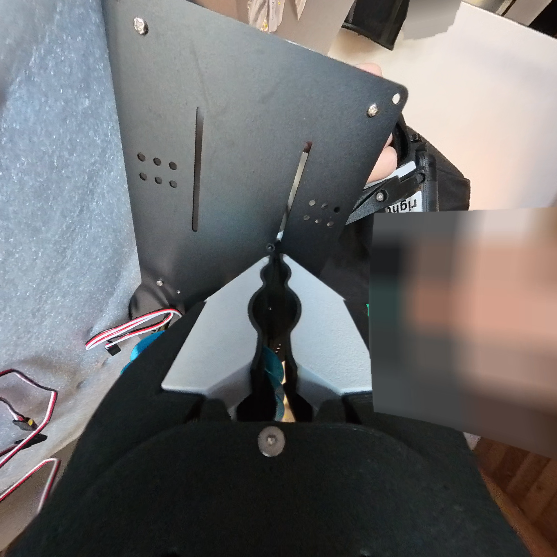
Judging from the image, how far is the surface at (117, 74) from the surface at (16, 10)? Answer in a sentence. The segment joining the surface at (117, 74) and the surface at (16, 10) has a length of 34 mm.
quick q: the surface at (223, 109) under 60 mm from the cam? no
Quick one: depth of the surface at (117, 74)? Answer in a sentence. The surface at (117, 74) lies at roughly 104 mm from the camera.
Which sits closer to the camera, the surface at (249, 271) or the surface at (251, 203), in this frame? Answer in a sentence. Of the surface at (249, 271) and the surface at (251, 203), nearest the camera position is the surface at (249, 271).
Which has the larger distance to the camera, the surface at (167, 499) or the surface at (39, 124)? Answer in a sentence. Comparing the surface at (167, 499) with the surface at (39, 124), the object at greater depth is the surface at (39, 124).
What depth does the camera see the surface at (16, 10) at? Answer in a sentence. The distance from the camera to the surface at (16, 10) is 72 mm.
